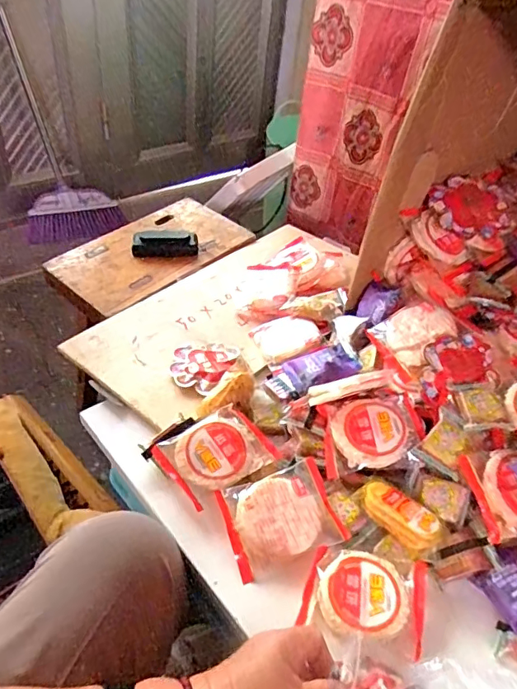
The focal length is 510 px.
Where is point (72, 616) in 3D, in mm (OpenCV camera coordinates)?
(-152, 222, 398)

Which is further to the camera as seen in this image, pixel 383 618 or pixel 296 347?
pixel 296 347

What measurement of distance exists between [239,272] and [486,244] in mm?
377

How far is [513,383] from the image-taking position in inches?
22.73

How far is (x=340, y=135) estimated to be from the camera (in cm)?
107.1

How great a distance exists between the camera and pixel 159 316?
75.6 centimetres

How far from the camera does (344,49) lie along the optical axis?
1027mm

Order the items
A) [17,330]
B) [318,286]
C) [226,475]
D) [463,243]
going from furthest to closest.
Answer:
[17,330]
[318,286]
[463,243]
[226,475]

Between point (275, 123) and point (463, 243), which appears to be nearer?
point (463, 243)

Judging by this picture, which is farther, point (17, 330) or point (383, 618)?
point (17, 330)

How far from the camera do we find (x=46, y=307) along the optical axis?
60.63 inches

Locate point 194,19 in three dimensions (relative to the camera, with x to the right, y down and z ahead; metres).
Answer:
(-0.283, -1.413, 2.266)

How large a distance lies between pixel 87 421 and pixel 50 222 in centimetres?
166.8

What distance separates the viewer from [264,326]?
733 millimetres

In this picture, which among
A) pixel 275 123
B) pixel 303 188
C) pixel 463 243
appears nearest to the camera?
pixel 463 243

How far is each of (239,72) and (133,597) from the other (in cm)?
251.9

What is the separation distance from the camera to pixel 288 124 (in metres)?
1.874

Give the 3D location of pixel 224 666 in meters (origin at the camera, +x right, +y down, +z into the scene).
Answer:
(-0.025, 0.237, 0.362)

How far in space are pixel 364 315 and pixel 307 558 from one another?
0.340 m

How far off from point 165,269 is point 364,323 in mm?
372

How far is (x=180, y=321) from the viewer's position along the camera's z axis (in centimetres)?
75.2

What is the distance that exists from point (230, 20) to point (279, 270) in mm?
1879

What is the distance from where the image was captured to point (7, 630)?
38.7cm
